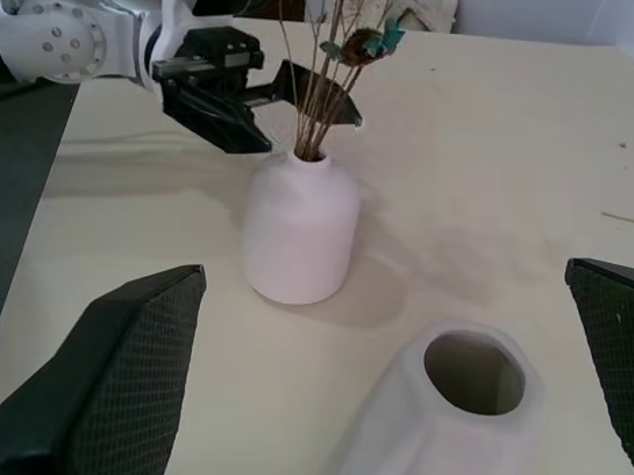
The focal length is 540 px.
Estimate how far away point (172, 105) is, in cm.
32.4
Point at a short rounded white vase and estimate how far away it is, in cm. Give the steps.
Pixel: (302, 204)
Edges: (245, 223), (353, 235)
Span in the image = sqrt((353 - 245)^2 + (235 - 223)^2) = 109 px
Real span: about 6.7 cm
Distance = focal length * real span / span in the image = 540 * 6.7 / 109 = 33.2 cm
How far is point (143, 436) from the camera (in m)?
0.072
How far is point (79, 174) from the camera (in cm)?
43.0
